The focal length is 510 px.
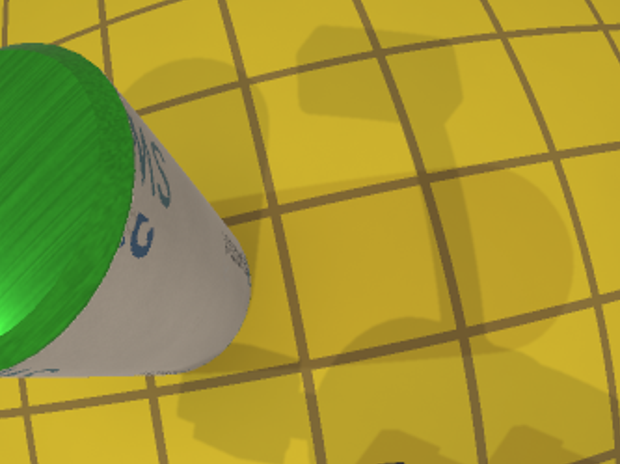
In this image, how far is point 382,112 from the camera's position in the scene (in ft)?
0.674

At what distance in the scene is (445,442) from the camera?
171 millimetres

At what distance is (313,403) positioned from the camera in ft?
0.582

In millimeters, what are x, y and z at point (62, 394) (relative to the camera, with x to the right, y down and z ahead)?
(-100, 65, 181)

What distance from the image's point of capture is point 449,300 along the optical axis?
185 mm

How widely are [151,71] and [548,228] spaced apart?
18.1cm

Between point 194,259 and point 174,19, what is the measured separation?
0.531ft

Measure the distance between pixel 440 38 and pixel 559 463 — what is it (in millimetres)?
179

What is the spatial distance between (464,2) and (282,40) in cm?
8.8

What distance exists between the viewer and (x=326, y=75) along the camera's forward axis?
0.693 ft

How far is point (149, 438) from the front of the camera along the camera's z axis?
6.91 inches

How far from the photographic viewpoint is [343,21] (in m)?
0.219

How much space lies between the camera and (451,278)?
18.7 cm

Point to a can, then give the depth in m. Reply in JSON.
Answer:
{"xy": [43, 230], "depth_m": 0.070}

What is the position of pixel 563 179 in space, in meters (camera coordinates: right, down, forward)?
(0.106, -0.024, 0.195)
